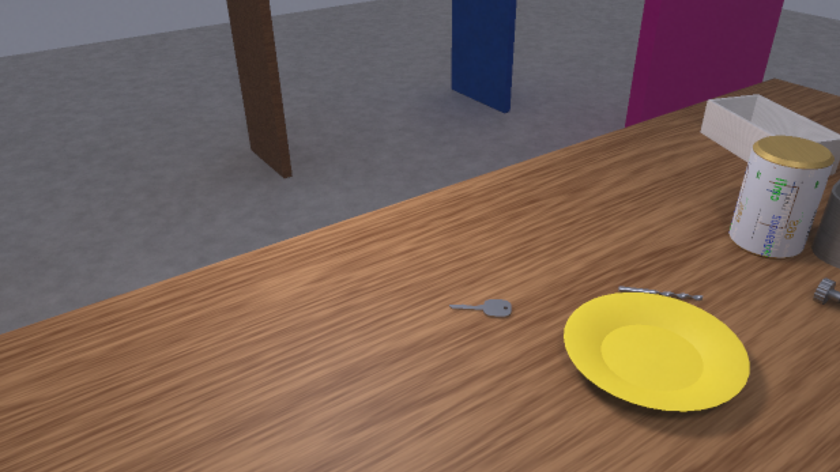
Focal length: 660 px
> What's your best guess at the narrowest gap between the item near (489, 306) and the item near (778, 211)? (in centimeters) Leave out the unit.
27
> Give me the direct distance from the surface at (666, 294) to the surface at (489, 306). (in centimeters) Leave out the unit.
17
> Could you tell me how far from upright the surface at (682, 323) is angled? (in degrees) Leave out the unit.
67
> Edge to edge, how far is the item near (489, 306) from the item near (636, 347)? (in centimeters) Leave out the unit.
6
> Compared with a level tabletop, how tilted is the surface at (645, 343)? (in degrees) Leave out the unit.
0
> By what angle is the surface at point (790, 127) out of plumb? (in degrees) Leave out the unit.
0
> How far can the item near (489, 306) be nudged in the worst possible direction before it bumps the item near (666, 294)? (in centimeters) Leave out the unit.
11
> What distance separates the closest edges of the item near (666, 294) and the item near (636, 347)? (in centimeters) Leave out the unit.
2
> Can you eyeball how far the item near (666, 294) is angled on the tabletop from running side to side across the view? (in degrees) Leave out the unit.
13
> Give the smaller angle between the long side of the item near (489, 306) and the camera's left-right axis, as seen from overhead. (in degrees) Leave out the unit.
7
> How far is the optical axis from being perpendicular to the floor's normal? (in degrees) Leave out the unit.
31
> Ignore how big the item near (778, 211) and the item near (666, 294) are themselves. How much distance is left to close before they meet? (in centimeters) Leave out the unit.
11
